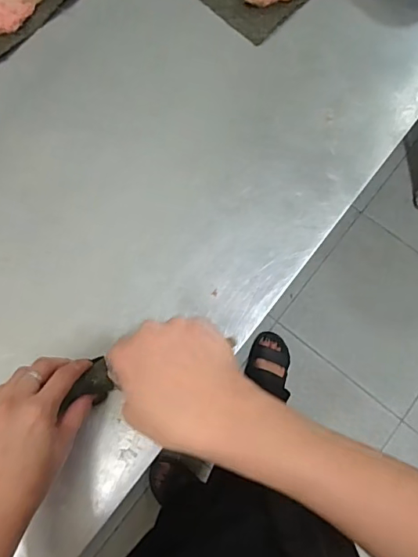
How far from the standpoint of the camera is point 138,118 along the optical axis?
49.1 centimetres

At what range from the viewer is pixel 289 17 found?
19.98 inches

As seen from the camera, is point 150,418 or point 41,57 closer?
point 150,418

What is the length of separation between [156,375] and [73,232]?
0.227m

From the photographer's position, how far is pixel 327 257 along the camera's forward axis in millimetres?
1248

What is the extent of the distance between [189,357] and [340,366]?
100.0 cm

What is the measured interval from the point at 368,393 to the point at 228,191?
903 mm

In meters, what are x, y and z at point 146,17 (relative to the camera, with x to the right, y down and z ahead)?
(-0.070, -0.294, 0.512)

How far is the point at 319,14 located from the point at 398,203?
0.871m

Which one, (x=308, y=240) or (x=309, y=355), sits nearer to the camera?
(x=308, y=240)

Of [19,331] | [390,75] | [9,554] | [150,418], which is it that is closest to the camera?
[150,418]

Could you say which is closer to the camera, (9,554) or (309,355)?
(9,554)

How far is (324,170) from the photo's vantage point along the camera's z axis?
47.3cm

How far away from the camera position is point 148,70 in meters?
0.501

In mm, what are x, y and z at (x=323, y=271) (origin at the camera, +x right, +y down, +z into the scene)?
(304, -18, 1242)

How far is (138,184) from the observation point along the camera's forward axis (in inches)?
18.68

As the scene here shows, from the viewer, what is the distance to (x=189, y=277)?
1.502 ft

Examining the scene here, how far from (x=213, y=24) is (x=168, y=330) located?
380 millimetres

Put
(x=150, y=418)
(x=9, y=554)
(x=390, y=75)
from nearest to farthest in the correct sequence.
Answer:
(x=150, y=418) < (x=9, y=554) < (x=390, y=75)

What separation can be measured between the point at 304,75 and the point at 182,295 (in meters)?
0.270

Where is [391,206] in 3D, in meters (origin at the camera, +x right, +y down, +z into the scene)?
(0.500, -0.196, 1.275)

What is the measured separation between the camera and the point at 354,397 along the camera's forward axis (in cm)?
119.7

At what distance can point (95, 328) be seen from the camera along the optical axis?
0.446 meters
